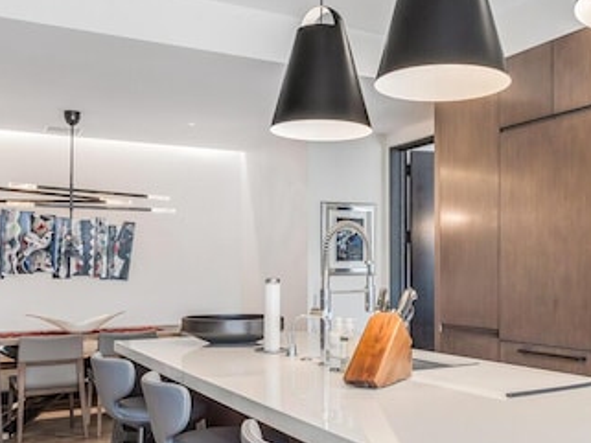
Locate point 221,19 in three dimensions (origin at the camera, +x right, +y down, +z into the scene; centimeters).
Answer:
(-40, -112, 413)

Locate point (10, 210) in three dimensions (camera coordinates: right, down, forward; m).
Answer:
(-2.57, -0.08, 6.77)

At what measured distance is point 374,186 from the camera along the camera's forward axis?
6.38 m

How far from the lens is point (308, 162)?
20.5 feet

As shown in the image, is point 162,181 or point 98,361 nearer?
point 98,361

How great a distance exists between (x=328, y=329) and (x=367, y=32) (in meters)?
2.59

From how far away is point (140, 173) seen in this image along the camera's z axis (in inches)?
287

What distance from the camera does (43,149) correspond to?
22.7 feet

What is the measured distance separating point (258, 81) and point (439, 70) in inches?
98.2

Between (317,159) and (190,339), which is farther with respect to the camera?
(317,159)

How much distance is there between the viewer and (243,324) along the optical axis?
127 inches

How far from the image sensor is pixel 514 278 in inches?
152

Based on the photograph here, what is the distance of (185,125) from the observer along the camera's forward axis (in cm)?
624

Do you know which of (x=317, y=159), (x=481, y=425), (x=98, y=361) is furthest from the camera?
(x=317, y=159)

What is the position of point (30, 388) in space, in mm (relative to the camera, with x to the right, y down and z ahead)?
(-1912, 1225, 5274)

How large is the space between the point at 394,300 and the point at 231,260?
6.56ft

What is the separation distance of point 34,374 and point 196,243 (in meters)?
2.52

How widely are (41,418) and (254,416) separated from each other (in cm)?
490

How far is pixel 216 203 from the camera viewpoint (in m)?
7.60

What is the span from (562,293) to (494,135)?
1057 millimetres

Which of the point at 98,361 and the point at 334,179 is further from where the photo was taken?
the point at 334,179

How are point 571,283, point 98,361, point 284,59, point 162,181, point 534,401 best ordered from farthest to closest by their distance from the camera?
point 162,181
point 284,59
point 571,283
point 98,361
point 534,401

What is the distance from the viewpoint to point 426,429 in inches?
55.9
